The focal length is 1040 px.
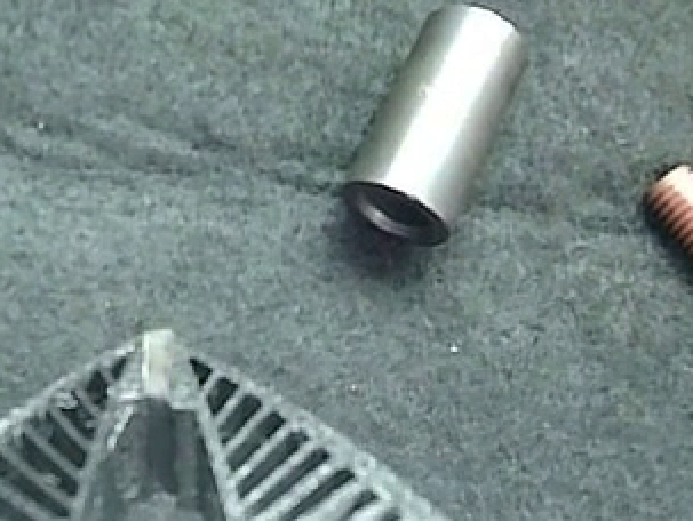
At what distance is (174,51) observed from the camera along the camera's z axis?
163mm

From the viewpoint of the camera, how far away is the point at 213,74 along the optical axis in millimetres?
164

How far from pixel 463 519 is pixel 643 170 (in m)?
0.07

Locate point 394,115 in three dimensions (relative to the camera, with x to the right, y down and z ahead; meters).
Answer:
(0.007, -0.021, 0.154)

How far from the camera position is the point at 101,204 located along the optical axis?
153 mm

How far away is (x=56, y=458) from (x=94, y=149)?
6.5 centimetres

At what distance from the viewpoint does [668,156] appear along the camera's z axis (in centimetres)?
17.8

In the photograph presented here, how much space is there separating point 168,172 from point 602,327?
72 millimetres

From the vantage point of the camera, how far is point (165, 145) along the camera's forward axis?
15.8 cm

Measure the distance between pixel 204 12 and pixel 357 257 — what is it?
4.7 centimetres

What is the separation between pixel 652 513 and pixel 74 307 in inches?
3.55

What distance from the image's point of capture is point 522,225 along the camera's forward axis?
169 mm

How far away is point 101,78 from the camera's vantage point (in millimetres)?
159

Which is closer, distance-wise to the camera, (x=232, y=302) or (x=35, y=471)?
(x=35, y=471)

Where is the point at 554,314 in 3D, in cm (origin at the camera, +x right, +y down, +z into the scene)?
(3.2, 0.8, 16.5)

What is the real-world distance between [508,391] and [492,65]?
49 mm

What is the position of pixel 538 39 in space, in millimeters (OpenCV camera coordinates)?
(33, -38, 180)

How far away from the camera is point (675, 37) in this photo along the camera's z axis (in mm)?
187

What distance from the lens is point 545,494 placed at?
0.514 feet

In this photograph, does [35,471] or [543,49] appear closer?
[35,471]
